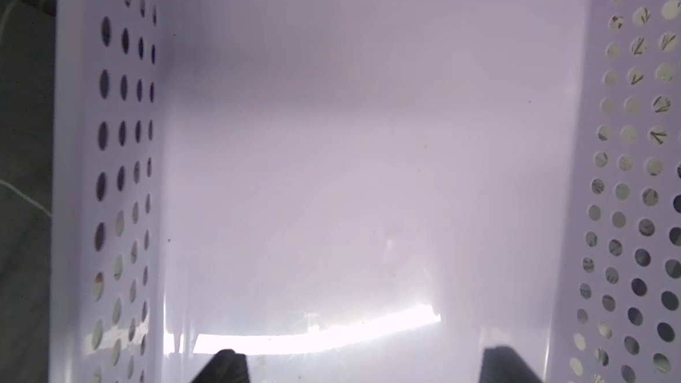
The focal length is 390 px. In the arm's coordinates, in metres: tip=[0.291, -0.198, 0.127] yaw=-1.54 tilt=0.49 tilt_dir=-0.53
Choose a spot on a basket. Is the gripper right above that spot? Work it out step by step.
Basket: at (404, 23)
Going straight down, the gripper lands at: (299, 237)
Gap right in the image ≈ 0.056 m
Gap up in the image ≈ 0.106 m
Image right, in the arm's axes = (cos(yaw), sin(yaw)) = (cos(-1.54), sin(-1.54)) = (0.031, -1.000)
Image up, in the arm's axes = (-sin(yaw), cos(yaw)) = (1.000, 0.031)
Move = gap right × image right + gap up × image up = 0.056 × (0.031, -1.000) + 0.106 × (1.000, 0.031) = (0.108, -0.053) m
New position = tip + move = (0.291, -0.198) + (0.108, -0.053) = (0.399, -0.251) m
Distance to move = √(0.108² + (-0.053)²) = 0.120 m
Lined up (within 0.02 m)? 0.120 ≥ 0.02, so no
